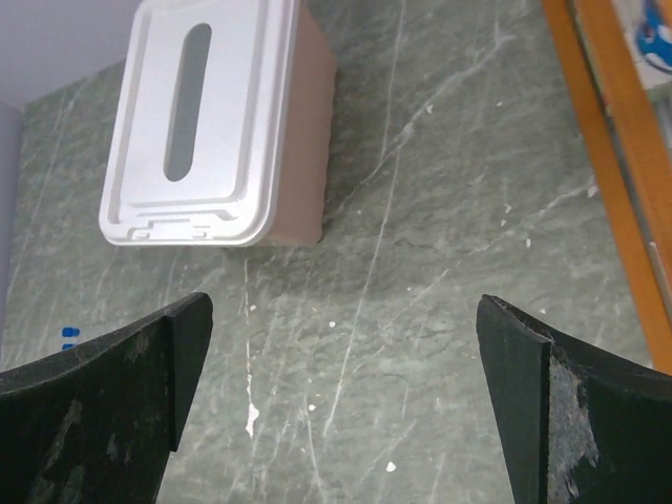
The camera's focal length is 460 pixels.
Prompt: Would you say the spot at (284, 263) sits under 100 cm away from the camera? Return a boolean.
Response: True

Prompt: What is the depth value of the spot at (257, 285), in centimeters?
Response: About 57.4 cm from the camera.

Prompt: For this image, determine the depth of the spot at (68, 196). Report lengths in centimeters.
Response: Roughly 77.8 cm from the viewpoint.

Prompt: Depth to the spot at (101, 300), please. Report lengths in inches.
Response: Roughly 27.4 in.

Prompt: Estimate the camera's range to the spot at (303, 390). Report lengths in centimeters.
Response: Approximately 51.9 cm.

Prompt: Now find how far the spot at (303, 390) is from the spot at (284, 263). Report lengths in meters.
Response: It comes to 0.152 m.

